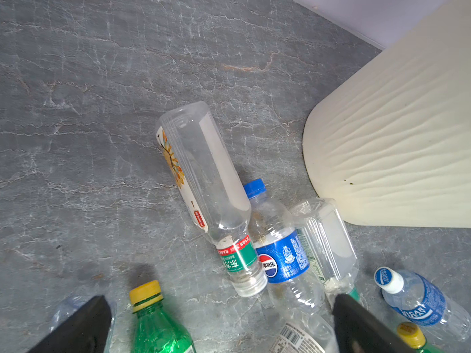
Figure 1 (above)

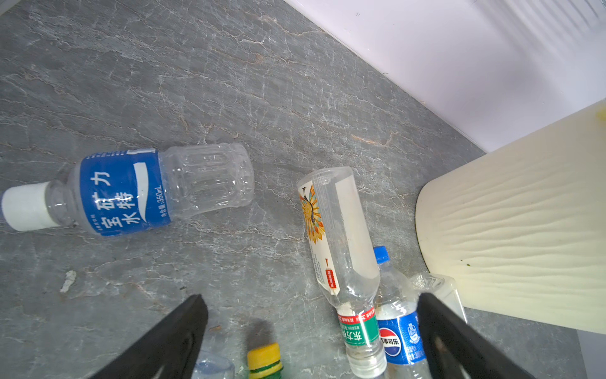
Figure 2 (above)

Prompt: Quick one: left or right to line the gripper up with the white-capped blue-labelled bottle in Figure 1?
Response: right

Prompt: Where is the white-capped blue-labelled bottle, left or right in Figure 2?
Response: left

